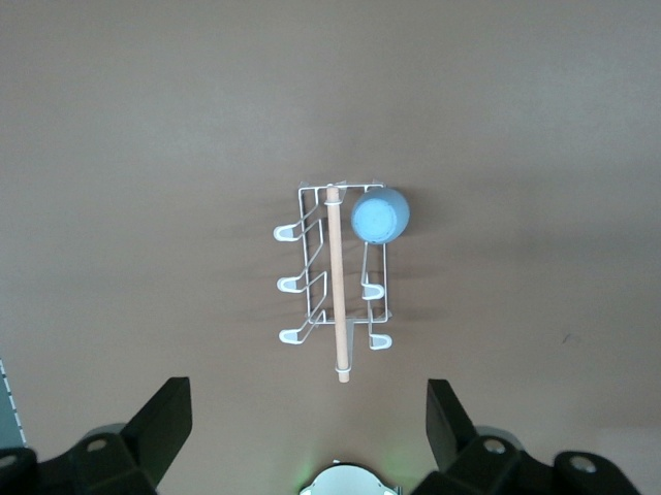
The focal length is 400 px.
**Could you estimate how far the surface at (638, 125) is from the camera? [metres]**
0.573 m

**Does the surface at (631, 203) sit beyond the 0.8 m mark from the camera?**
No

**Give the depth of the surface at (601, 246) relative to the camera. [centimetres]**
61.9 cm

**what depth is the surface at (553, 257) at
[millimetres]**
629 mm

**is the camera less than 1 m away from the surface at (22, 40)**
Yes

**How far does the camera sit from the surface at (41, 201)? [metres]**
0.675 m

